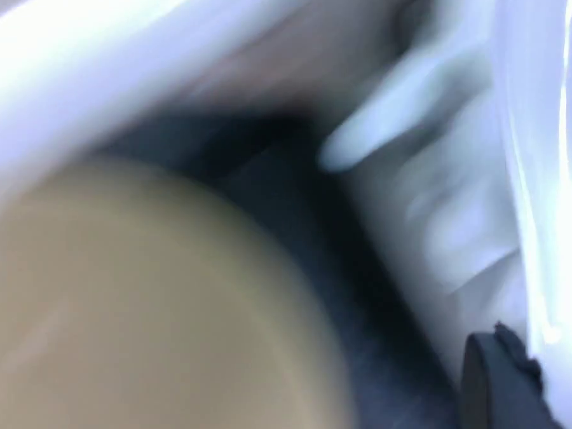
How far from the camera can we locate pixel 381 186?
0.272 meters

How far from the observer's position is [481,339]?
102 millimetres

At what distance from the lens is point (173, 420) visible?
0.271 metres

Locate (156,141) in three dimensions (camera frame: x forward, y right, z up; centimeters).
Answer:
(28.9, -6.3, 3.6)

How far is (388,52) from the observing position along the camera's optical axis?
273mm

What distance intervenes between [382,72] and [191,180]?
0.345 ft

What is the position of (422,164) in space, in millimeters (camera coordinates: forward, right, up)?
(258, 62, 22)

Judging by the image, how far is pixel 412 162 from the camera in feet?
0.853

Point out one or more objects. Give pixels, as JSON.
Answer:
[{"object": "spoon", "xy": [569, 273]}]

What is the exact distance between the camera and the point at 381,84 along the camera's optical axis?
0.866 feet

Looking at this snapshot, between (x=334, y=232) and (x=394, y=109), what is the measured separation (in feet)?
0.230

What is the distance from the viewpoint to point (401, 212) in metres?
0.269

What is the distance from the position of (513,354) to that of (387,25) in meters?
0.210

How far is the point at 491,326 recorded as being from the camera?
0.855 feet

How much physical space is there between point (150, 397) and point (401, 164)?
0.159 metres
